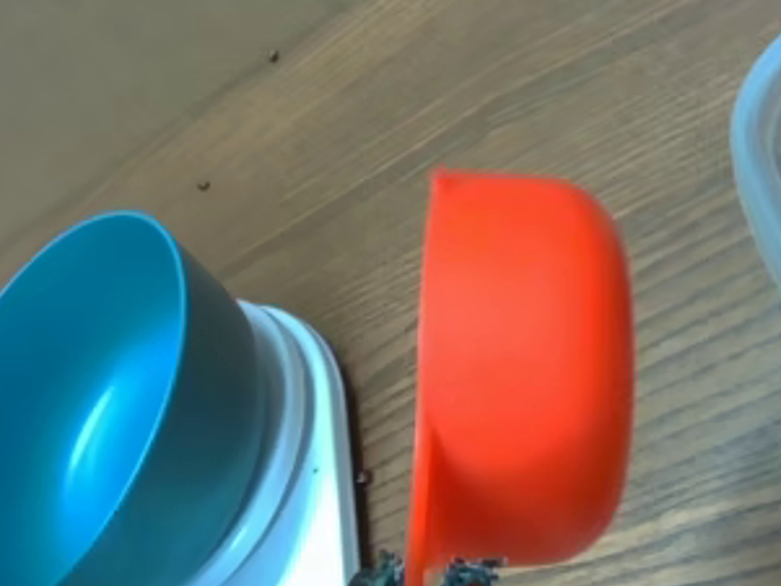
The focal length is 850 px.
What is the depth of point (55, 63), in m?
0.537
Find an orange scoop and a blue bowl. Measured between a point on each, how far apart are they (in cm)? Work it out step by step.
Orange scoop: pixel (525, 317), depth ≈ 9.6 cm
Blue bowl: pixel (92, 431), depth ≈ 39.1 cm
Offset across the image ≈ 18.0 cm
Depth offset = 39.1 − 9.6 = 29.5 cm
Distance = √(offset across the image² + depth offset²) = √(18.0² + 29.5²) = 34.6 cm
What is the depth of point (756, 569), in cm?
24.6
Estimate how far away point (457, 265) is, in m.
0.099
